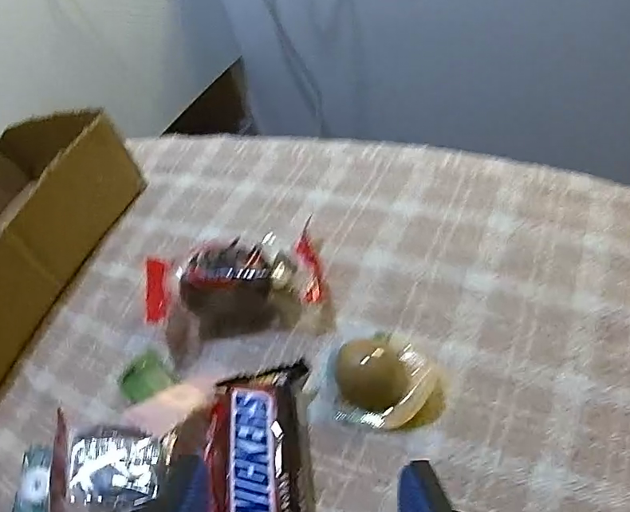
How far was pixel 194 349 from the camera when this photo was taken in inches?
8.68

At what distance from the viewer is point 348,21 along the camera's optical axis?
0.663 metres

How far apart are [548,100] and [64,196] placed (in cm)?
60.6

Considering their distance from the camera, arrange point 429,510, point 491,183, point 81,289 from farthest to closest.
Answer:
1. point 81,289
2. point 491,183
3. point 429,510

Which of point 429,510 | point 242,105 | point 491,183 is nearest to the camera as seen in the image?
point 429,510

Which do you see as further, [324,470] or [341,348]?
[341,348]

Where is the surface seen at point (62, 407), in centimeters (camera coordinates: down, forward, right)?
(7.2, 21.7, -12.8)

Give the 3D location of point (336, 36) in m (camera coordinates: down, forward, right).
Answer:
(-0.333, 0.690, 0.033)

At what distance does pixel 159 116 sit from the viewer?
25.79 inches

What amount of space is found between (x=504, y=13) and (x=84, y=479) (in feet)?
2.133

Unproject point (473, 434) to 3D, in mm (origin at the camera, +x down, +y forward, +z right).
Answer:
(62, 162, 58)

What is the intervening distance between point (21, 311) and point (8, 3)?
0.394 meters

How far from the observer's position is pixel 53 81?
19.42 inches

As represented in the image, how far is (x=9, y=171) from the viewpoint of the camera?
37.5 cm

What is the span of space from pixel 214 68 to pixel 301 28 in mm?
149

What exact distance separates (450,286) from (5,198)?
37.6 centimetres

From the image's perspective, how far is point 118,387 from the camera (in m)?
0.216

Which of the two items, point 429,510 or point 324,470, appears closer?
point 429,510

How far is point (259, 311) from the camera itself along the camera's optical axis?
225 mm

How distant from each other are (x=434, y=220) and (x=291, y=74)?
2.020 feet

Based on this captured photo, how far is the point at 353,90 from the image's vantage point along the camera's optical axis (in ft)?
2.461

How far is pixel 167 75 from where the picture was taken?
25.81 inches

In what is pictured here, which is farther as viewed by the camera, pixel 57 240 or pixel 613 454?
pixel 57 240
